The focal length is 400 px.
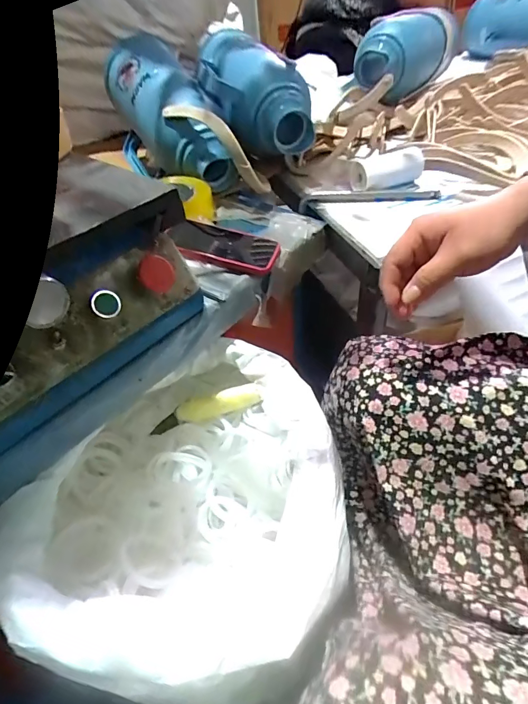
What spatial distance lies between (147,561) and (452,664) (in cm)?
29.8

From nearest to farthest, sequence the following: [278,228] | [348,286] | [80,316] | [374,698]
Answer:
[374,698], [80,316], [278,228], [348,286]

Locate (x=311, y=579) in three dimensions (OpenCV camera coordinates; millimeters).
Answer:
(44, 210, 369)

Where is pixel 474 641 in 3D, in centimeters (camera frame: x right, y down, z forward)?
(14.0, 19.2, 26.4)

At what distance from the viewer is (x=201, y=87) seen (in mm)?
689

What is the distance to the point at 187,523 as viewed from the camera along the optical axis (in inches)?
18.57

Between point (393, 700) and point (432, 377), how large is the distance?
25.7cm

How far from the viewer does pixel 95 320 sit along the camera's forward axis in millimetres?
428

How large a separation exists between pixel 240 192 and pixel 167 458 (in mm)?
497

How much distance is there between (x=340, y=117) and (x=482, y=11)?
48.5cm

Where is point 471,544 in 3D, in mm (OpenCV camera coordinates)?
(203, 188, 390)

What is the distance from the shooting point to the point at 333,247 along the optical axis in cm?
66.8

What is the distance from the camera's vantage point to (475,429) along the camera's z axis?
37.1cm

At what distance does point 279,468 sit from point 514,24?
1.19 m

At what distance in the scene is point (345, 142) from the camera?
87.4 cm

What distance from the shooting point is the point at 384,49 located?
77.8cm

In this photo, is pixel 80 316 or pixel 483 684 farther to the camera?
pixel 80 316

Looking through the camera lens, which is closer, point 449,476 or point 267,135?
point 449,476

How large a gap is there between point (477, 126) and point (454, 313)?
34.0 cm

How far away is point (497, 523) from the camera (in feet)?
1.28

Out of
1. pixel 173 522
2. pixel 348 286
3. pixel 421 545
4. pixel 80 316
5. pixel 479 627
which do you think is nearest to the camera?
pixel 479 627

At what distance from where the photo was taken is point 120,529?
1.465 ft

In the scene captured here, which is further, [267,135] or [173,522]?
[267,135]
